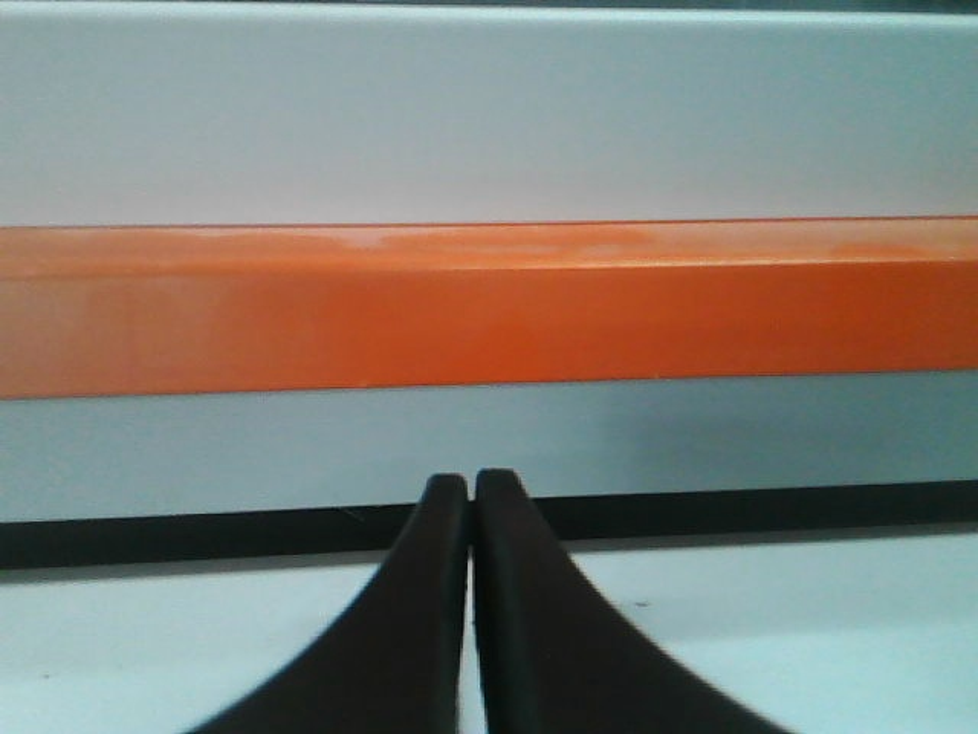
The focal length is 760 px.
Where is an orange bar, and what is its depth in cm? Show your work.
Position in the image: (168, 309)
Edge pixels: (488, 226), (489, 382)
Size in pixels = √((489 − 488)² + (382 − 226)²) = 156 px
Real size ≈ 2.8 cm
Depth = focal length × real size ÷ size in pixels = 760 × 2.8 ÷ 156 = 13.6 cm
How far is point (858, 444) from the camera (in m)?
0.172
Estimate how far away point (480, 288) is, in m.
0.127
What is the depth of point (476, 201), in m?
0.137
